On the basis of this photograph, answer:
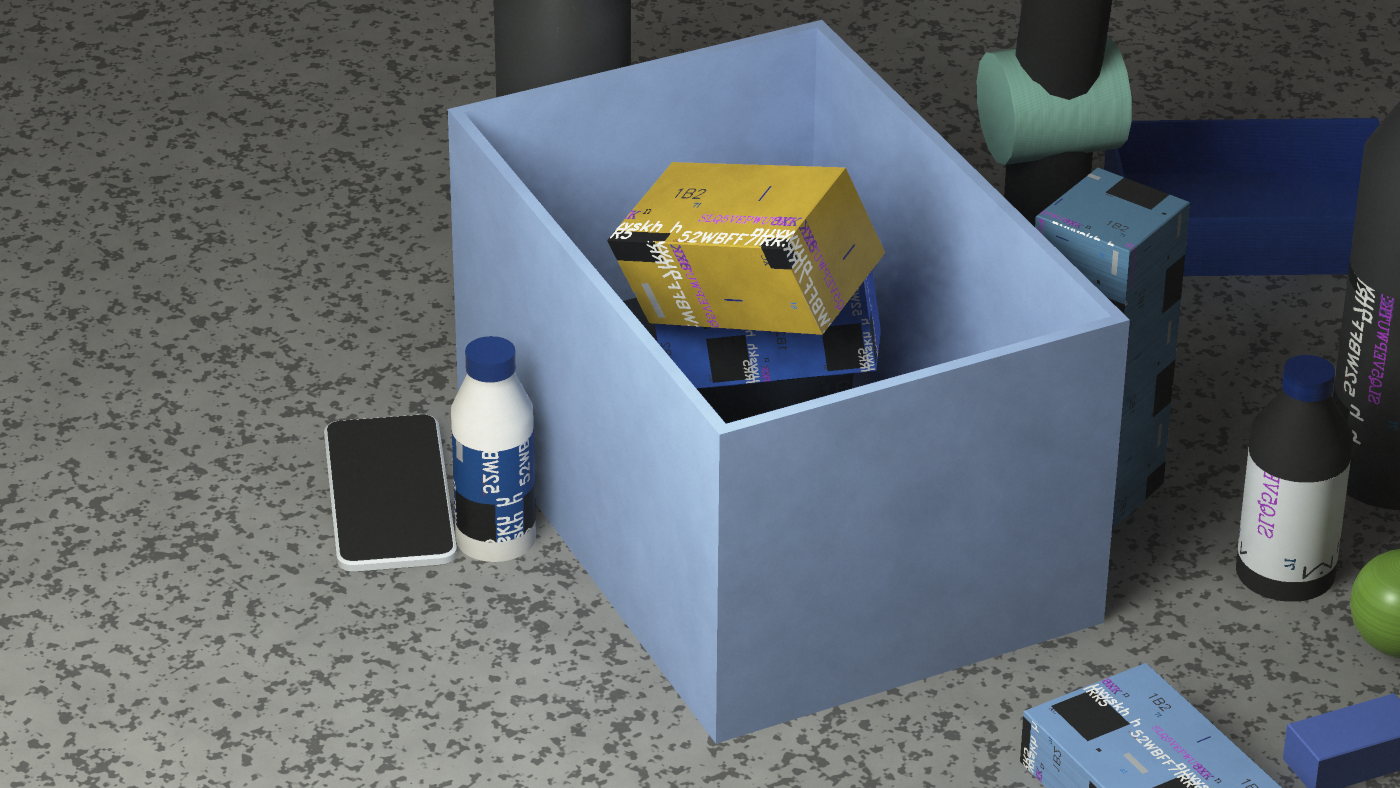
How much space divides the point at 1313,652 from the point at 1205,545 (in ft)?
0.384

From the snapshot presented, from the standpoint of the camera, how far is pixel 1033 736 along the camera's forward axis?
2.188 meters

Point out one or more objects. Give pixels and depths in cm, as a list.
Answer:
- tray [1255, 189]: 271.3 cm

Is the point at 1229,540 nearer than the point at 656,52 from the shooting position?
Yes

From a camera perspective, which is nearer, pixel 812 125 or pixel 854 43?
pixel 812 125

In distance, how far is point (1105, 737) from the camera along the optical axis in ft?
7.118

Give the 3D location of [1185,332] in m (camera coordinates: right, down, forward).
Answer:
(0.324, -0.041, 2.571)

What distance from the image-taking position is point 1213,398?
8.232ft

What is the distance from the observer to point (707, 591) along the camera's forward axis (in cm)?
217.3

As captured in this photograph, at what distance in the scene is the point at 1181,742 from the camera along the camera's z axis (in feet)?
7.108

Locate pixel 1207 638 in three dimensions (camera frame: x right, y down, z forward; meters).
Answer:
(0.304, 0.146, 2.305)

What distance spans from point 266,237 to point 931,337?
510 mm

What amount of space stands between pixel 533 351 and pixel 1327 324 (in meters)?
0.574

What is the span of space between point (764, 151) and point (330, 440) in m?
0.337

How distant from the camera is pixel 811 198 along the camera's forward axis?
223.1cm

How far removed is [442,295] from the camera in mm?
2602

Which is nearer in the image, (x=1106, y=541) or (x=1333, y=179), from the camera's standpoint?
(x=1106, y=541)

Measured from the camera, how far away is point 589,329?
2.242 meters
